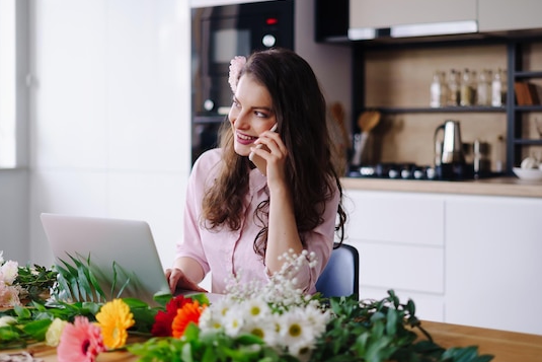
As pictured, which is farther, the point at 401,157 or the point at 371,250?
the point at 401,157

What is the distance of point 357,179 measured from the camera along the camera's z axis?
3774mm

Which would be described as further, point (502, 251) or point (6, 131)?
point (6, 131)

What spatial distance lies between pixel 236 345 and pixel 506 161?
3.08 meters

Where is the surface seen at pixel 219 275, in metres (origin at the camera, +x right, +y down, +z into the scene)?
(-0.14, 0.26, 2.23)

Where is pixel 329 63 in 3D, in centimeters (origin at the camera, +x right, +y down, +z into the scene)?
(31, -61, 425)

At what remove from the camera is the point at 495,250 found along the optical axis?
11.2 ft

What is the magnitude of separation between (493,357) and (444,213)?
2.26 metres

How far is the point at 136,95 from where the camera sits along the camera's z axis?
4.49m

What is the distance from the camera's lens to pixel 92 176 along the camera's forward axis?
4.71 metres

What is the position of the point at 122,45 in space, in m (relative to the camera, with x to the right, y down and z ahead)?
(-0.83, -0.75, 4.54)

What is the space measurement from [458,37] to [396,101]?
1.81 feet

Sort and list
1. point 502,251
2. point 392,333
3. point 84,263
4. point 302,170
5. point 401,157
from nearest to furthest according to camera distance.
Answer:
point 392,333
point 84,263
point 302,170
point 502,251
point 401,157

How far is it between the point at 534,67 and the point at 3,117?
10.1 feet

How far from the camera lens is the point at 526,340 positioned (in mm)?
1541

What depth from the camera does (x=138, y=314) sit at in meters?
1.51

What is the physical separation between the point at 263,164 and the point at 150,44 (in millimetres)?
2468

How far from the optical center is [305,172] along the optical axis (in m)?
2.12

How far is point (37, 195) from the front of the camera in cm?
499

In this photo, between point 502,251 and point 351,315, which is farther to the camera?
point 502,251

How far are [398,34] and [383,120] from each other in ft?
2.07

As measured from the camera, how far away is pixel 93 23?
4.66 m

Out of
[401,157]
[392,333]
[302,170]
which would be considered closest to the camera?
[392,333]
